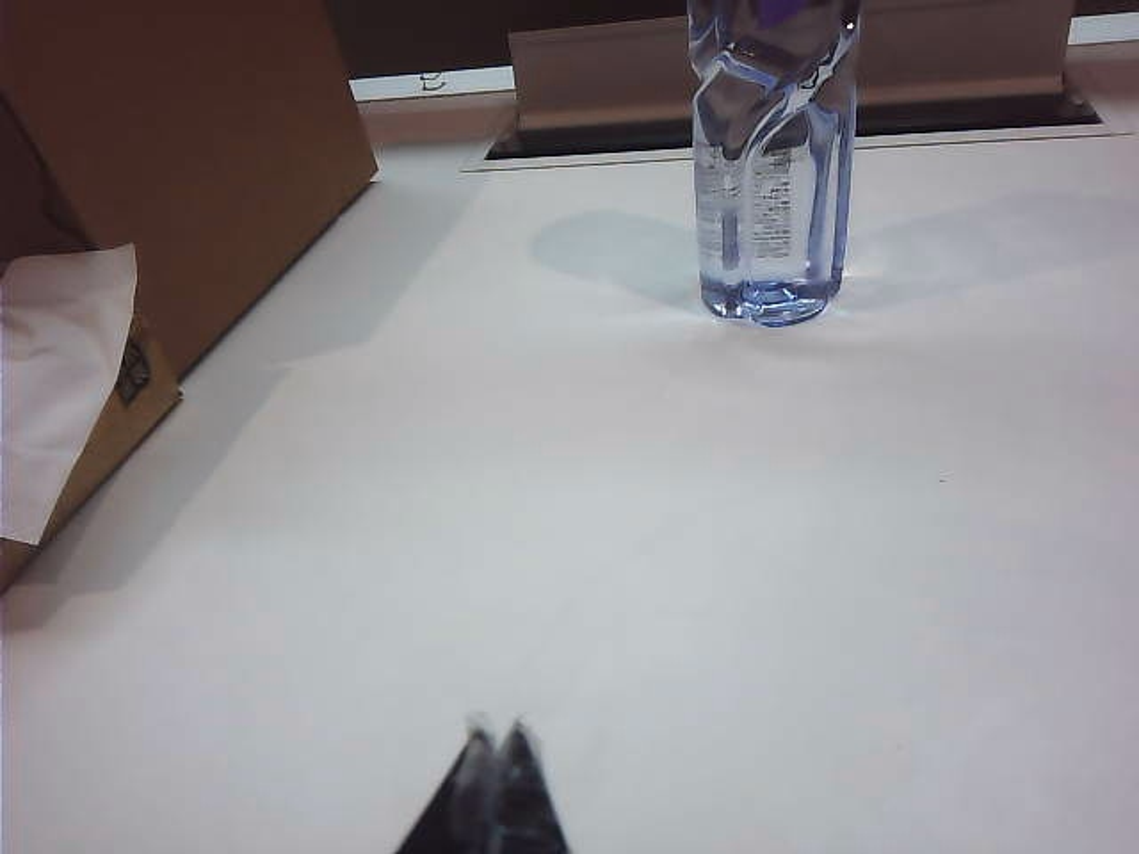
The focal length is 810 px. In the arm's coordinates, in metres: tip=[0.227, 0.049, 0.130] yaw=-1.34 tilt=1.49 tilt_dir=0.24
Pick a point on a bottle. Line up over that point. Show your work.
Bottle: at (769, 161)
Going straight down, the gripper lands: below the picture
Offset right in the picture ≈ 0.074 m
Offset up in the picture ≈ 0.252 m
Picture right, in the arm's axes = (cos(yaw), sin(yaw)) = (cos(-1.34), sin(-1.34)) = (0.229, -0.973)
Picture up, in the arm's axes = (-sin(yaw), cos(yaw)) = (0.973, 0.229)
Move = offset right × picture right + offset up × picture up = 0.074 × (0.229, -0.973) + 0.252 × (0.973, 0.229) = (0.262, -0.014) m
New position = tip + move = (0.227, 0.049) + (0.262, -0.014) = (0.489, 0.035) m
Distance to move = √(0.262² + (-0.014)²) = 0.262 m
Lined up to begin with (within 0.02 m)? 0.262 ≥ 0.02, so no
